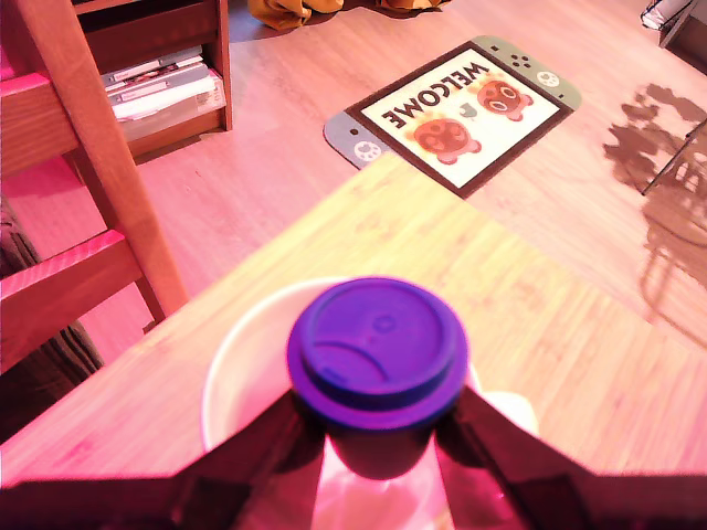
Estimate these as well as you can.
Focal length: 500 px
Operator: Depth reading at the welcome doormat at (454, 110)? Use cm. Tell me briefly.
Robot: About 151.3 cm from the camera.
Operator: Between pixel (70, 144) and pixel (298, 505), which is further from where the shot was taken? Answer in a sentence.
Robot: That would be pixel (70, 144).
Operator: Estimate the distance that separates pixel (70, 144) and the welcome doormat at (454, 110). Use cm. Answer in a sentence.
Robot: They're about 134.6 cm apart.
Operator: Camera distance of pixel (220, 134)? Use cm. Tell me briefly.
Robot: Estimated at 129.3 cm.
